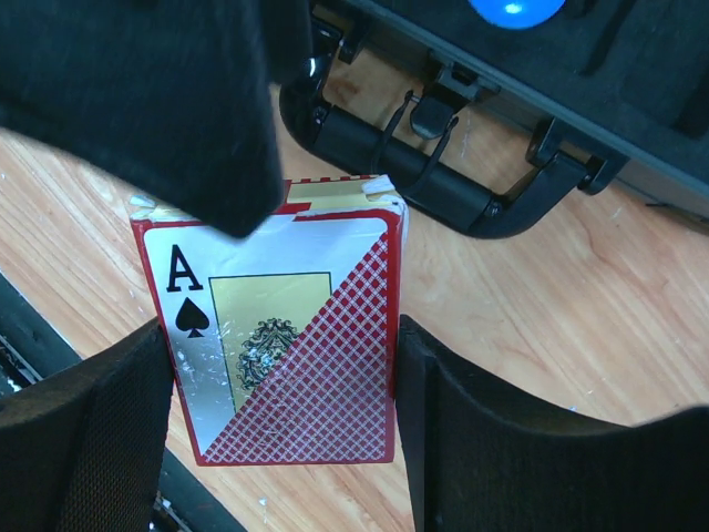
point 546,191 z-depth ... 8.8 inches
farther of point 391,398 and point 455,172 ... Point 455,172
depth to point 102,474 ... 3.3 inches
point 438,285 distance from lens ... 10.3 inches
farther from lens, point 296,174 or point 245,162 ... Point 296,174
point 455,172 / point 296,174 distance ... 3.2 inches
